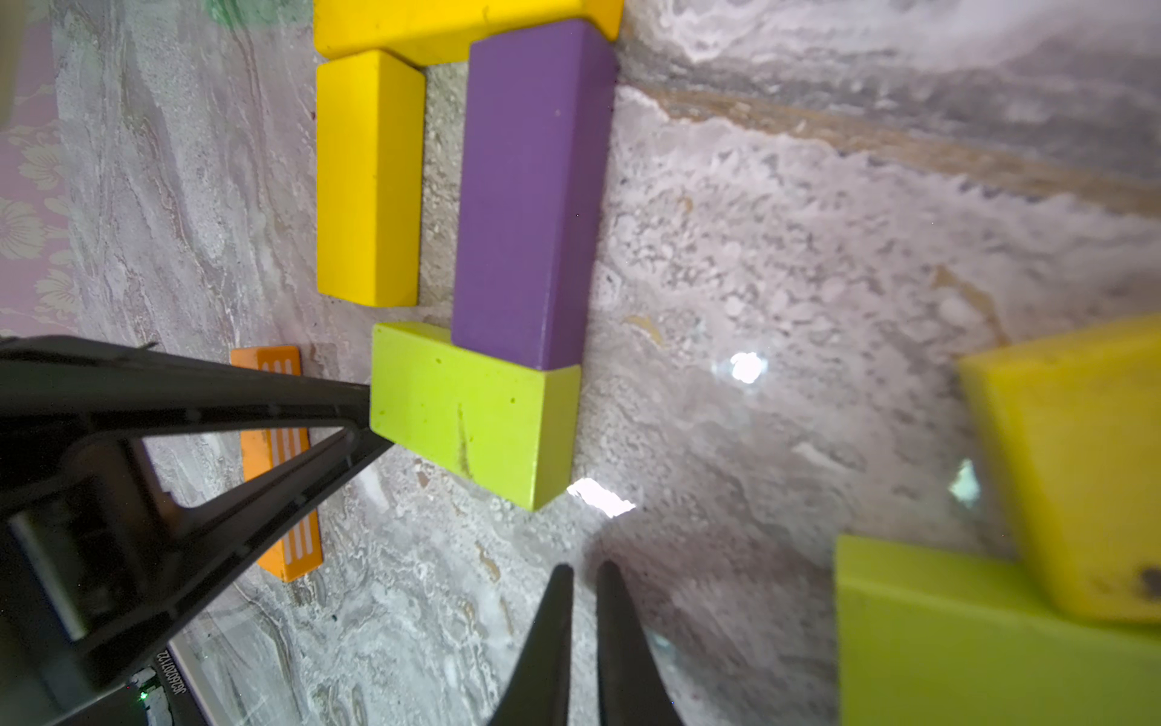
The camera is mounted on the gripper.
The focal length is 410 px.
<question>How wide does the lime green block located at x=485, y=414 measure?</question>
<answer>1.2 inches.</answer>
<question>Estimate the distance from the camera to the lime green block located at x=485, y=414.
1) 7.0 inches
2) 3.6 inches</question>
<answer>2</answer>
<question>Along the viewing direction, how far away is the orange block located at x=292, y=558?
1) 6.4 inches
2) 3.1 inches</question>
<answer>1</answer>
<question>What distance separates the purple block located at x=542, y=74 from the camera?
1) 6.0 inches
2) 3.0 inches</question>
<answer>2</answer>
